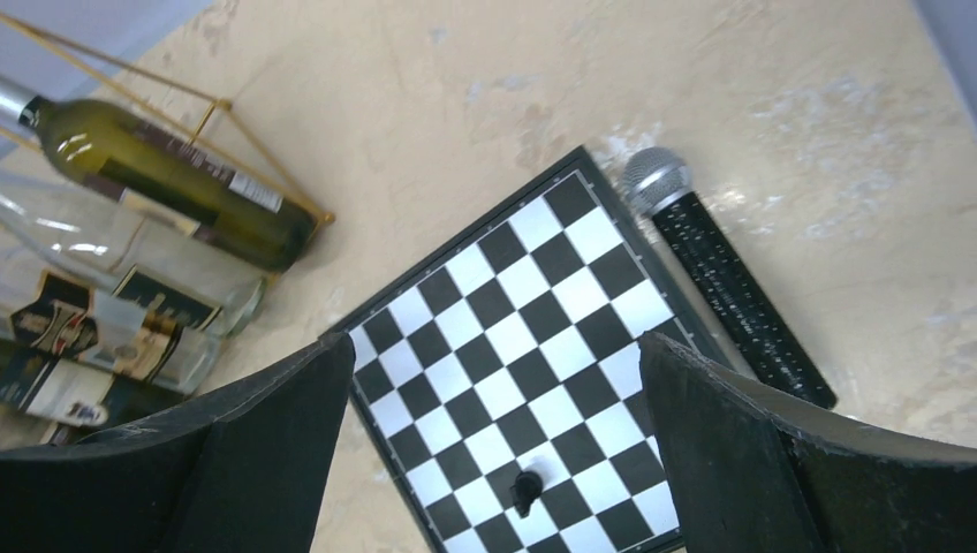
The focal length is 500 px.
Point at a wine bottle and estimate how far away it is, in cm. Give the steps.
Position in the image: (66, 392)
Endpoints: (74, 425), (91, 369)
Size in pixels = sqrt((91 - 74)**2 + (425 - 369)**2) = 59 px
True size ~ 6.0 cm
Distance = focal length * true size / size in pixels = 500 * 6.0 / 59 = 50.8 cm
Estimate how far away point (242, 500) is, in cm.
10.0
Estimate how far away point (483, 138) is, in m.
0.463
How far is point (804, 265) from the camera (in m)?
0.382
